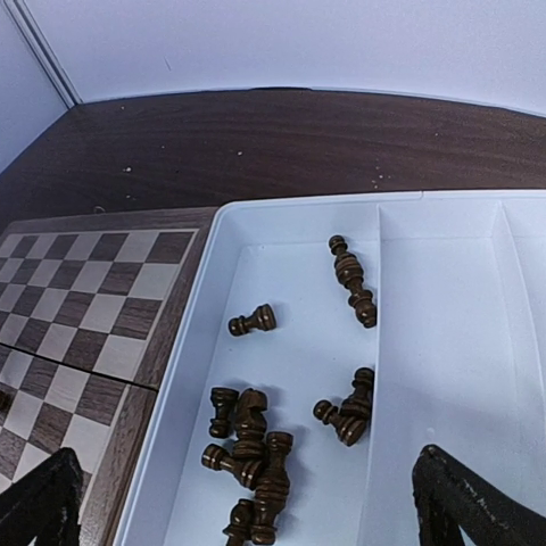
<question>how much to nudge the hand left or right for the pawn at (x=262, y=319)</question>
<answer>0.4 in to the right</answer>
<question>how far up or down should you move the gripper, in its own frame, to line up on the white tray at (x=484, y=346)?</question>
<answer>0.9 in down</answer>
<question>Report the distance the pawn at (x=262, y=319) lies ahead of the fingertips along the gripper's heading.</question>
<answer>~5.3 in</answer>
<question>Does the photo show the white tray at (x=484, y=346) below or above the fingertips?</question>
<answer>Above</answer>
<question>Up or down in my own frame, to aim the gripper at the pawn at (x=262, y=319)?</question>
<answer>Down</answer>
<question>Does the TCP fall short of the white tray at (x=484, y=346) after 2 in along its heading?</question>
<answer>Yes</answer>
